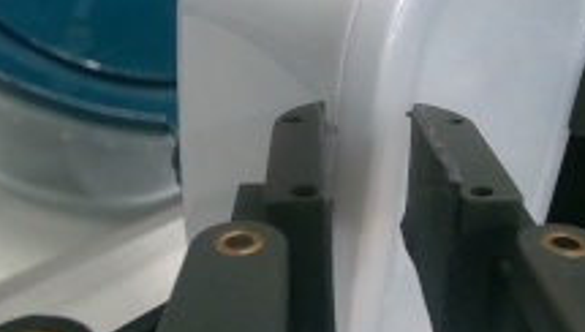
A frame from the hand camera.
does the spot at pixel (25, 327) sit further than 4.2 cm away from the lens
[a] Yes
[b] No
[a] Yes
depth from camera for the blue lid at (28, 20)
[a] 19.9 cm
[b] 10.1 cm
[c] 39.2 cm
[a] 19.9 cm
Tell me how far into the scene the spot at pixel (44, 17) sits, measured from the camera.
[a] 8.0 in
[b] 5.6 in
[a] 8.0 in
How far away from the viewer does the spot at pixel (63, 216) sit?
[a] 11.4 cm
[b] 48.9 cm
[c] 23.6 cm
[c] 23.6 cm
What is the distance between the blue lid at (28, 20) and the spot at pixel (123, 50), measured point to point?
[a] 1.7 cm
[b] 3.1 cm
[b] 3.1 cm
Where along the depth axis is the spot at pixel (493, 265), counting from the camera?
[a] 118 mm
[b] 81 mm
[b] 81 mm
